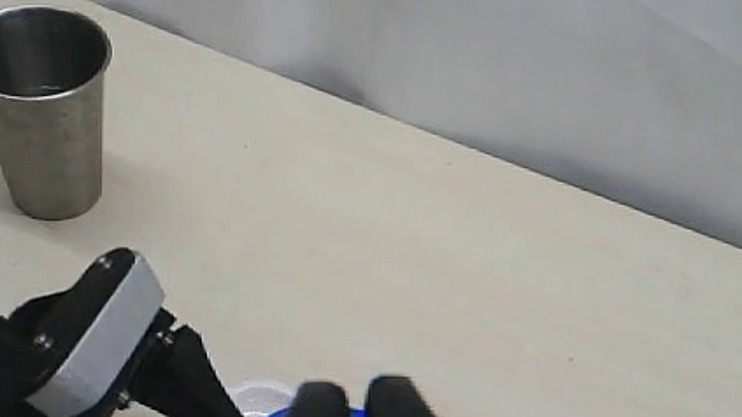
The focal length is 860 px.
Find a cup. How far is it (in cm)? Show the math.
Pixel: (32, 63)
Endpoints: (32, 6), (32, 216)
Apparent span = 216 − 6 = 210 px
Physical span ≈ 14.0 cm
Depth = focal length × physical span / apparent span = 860 × 14.0 / 210 = 57.3 cm
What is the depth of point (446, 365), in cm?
58.1
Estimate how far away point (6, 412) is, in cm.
31.8
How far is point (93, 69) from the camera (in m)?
0.563
